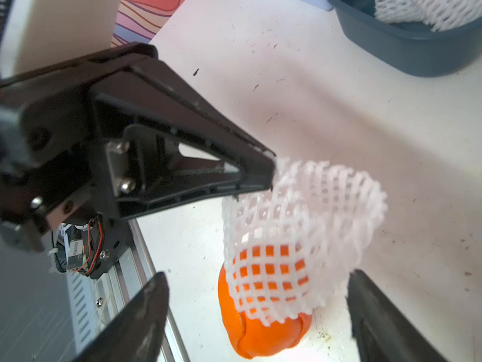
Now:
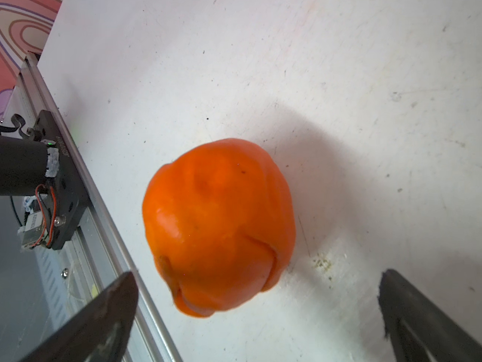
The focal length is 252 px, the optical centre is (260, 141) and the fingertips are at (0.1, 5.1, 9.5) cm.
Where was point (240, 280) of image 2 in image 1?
[284, 337]
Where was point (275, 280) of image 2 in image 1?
[298, 341]
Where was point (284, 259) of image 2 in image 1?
[306, 327]
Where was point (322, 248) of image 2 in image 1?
[326, 324]
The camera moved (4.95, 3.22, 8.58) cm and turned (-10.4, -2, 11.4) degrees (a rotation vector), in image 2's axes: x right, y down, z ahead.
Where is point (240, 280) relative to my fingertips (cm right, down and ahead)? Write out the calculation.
Match in image 1: (284, 337)
Lens distortion: small
Corrected for the turn = (284, 337) rotated by (10.4, 2, -11.4) degrees = (320, 265)
Disparity in x = 320 − 240 = 80 px
Pixels from centre = 320 − 260 = 60 px
Depth = (focal length × move right − pixels from centre × move ahead) / disparity = (252 × 4.95 − 60 × 8.58) / 80 = (1247.4 − 514.8) / 80 = 732.6 / 80 = 9.2 cm
Right of the camera ≈ -0.7 cm
Down from the camera ≈ 4.7 cm
Offset = (right, down, depth) − fingertips = (-0.7, 4.7, 9.2) − (0.1, 5.1, 9.5) = (-0.8, -0.4, -0.3) cm
Between the fingers? yes
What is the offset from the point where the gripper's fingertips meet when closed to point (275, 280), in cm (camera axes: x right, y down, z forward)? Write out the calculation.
Match in image 1: (298, 341)
Lens distortion: small
Corrected for the turn = (298, 341) rotated by (10.4, 2, -11.4) degrees = (333, 266)
Disparity in x = 333 − 275 = 58 px
Pixels from centre = 333 − 260 = 73 px
Depth = (focal length × move right − pixels from centre × move ahead) / disparity = (252 × 4.95 − 73 × 8.58) / 58 = (1247.4 − 626.34) / 58 = 621.06 / 58 = 10.7 cm
Right of the camera ≈ 0.6 cm
Down from the camera ≈ 5.5 cm
Offset = (right, down, depth) − fingertips = (0.6, 5.5, 10.7) − (0.1, 5.1, 9.5) = (0.5, 0.4, 1.2) cm
Between the fingers? maybe
